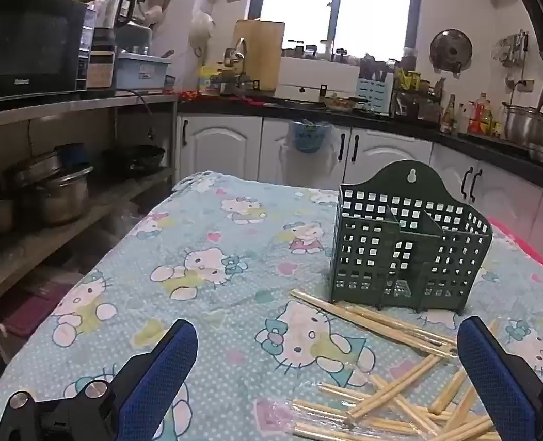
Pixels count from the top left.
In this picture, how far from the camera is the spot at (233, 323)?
Around 0.306 metres.
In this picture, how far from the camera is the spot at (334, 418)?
Around 0.202 metres.
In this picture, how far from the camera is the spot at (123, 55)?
Around 0.969 metres.
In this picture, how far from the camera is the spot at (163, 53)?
Around 1.566 metres.
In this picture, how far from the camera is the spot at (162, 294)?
Around 0.341 metres.
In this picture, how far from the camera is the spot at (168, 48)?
Around 1.561 metres.
